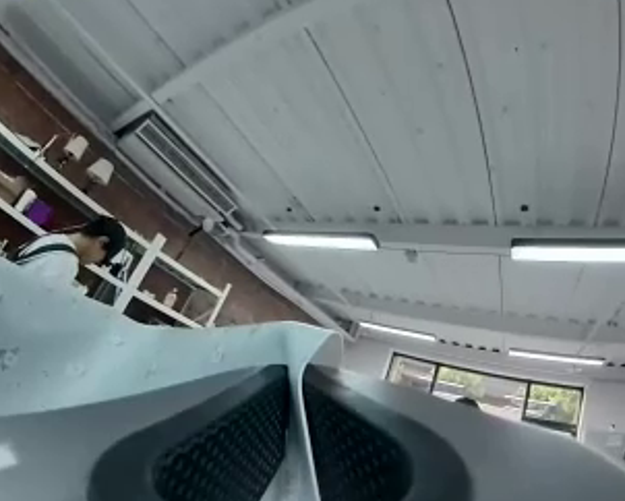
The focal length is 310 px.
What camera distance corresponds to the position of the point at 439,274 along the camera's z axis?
325.3cm

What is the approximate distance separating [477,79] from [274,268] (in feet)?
12.71

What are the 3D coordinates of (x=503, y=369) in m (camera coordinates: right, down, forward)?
(3.226, 2.052, 4.765)

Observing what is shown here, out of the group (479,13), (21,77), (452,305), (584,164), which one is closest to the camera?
(479,13)

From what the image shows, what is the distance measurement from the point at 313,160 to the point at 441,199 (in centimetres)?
102.0

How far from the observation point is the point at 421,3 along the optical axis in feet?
3.64

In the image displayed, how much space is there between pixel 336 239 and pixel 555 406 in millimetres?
4777

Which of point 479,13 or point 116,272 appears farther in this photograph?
point 116,272

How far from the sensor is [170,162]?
102.95 inches

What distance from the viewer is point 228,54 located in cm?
146.7

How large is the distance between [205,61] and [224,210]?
1767 millimetres

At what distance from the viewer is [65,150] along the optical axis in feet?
6.57

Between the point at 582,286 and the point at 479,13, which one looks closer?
the point at 479,13

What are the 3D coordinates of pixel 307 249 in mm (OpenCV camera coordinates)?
(-64, -11, 3868)

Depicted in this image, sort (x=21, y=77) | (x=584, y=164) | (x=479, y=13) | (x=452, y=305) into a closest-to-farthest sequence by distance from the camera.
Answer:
(x=479, y=13) → (x=584, y=164) → (x=21, y=77) → (x=452, y=305)

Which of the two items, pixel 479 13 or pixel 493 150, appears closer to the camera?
pixel 479 13

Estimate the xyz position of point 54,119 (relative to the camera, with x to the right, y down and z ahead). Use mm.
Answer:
(-2442, -1202, 2259)

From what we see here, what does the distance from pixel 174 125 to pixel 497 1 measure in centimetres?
229.6

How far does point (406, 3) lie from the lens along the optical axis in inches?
44.59

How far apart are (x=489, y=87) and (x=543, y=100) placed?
287mm

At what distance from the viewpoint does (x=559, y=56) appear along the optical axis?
3.461ft

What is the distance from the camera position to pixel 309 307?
496.8 cm

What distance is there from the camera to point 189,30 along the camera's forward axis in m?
1.58
